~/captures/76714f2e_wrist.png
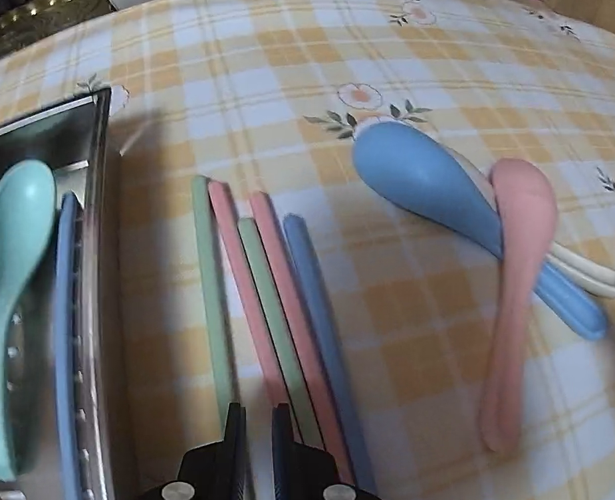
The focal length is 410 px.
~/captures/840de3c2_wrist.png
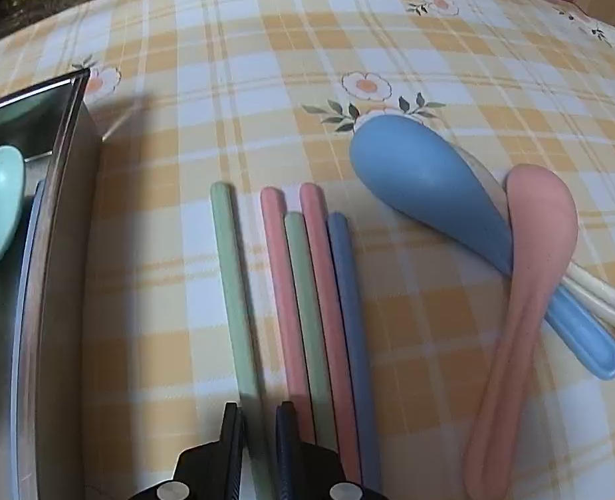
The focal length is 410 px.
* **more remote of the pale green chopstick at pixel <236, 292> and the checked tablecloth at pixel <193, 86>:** the checked tablecloth
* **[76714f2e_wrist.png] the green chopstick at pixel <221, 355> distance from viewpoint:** 14.7 centimetres
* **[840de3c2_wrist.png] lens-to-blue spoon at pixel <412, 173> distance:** 15.3 centimetres
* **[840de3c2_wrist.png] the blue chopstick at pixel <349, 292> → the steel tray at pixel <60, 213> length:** 10.5 centimetres
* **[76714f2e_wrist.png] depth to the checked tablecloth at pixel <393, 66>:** 25.1 centimetres
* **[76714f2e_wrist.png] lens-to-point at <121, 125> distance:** 21.2 centimetres
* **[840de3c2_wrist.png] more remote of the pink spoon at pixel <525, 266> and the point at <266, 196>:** the point at <266, 196>
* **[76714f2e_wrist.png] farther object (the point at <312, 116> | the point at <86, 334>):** the point at <312, 116>
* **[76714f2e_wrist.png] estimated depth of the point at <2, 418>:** 11.3 centimetres
